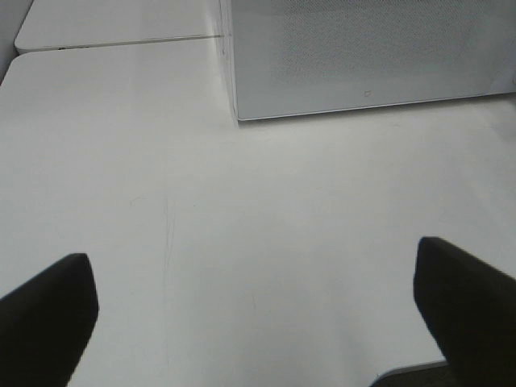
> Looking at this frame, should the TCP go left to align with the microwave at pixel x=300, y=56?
No.
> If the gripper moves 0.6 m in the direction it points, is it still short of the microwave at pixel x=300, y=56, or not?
No.
